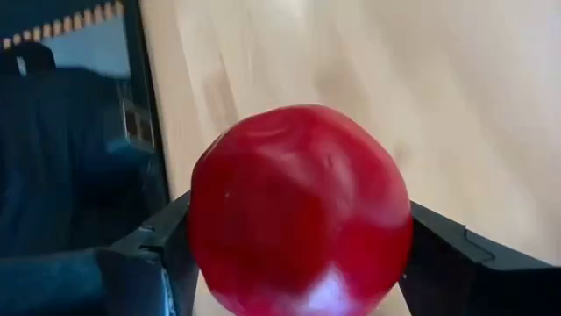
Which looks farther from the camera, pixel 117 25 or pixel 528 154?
pixel 117 25

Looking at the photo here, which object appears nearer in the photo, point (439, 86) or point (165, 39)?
point (439, 86)

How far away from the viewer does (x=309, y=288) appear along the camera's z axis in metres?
0.066

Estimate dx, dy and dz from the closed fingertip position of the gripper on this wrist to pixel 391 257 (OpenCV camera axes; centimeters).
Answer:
(1.8, 0.7, -3.7)

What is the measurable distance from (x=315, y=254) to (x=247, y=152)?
1.14 inches

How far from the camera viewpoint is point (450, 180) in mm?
269

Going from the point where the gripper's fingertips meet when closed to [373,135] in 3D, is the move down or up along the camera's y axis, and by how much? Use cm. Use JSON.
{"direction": "up", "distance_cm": 4.2}

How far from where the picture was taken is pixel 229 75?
0.348 meters

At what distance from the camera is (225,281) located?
70mm

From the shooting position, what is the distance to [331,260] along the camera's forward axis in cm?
6.5

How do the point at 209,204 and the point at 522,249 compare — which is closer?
the point at 209,204

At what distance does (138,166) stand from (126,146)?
1.56 inches

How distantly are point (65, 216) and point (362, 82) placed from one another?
43.5cm

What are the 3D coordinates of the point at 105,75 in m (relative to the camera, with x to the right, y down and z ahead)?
(-0.242, -0.114, 0.392)

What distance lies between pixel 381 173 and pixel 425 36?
0.313 meters

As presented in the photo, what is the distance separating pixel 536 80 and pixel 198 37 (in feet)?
1.260

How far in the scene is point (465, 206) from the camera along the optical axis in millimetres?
260

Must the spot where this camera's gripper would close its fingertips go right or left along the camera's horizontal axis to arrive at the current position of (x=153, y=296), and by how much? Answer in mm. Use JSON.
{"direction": "left", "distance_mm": 36}

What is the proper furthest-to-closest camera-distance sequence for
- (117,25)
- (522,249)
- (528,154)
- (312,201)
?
(117,25)
(528,154)
(522,249)
(312,201)

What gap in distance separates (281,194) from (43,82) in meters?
0.512

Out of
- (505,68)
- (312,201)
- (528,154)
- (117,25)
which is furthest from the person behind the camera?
(117,25)

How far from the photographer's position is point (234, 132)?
77mm

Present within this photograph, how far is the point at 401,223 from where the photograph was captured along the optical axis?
2.91 inches

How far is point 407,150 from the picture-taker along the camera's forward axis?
0.930 feet

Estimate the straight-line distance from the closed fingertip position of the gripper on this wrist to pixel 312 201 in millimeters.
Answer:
46

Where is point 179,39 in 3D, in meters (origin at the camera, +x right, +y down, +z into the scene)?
(-0.135, -0.159, 0.380)

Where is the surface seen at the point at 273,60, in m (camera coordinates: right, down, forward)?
(-0.008, -0.118, 0.343)
